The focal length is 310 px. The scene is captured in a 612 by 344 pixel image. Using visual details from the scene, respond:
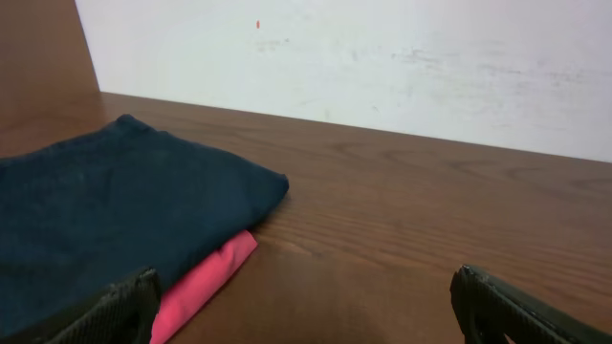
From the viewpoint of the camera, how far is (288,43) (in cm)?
56.2

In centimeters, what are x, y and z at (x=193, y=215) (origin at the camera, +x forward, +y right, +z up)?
(26.2, -9.7, -3.6)

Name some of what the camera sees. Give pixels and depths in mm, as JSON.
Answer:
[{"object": "navy garment", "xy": [114, 215], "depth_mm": 251}]

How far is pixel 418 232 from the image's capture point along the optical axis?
1.206 ft

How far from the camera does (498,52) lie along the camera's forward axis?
0.513 metres

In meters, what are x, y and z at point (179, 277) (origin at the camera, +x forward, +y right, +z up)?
(0.235, -0.098, -0.080)

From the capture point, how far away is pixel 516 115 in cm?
55.6

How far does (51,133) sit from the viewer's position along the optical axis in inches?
19.61

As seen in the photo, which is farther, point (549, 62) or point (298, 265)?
point (549, 62)

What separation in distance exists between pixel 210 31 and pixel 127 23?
0.170 metres

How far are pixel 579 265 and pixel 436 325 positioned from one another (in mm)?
208

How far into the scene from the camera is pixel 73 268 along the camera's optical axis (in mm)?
211

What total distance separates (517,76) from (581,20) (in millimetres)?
108

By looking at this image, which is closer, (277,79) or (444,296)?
(444,296)

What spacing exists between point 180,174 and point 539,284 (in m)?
0.375

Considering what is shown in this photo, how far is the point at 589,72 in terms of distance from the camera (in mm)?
505

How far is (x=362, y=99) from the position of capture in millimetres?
589

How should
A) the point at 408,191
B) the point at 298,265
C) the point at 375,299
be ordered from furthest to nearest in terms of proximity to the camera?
1. the point at 408,191
2. the point at 298,265
3. the point at 375,299
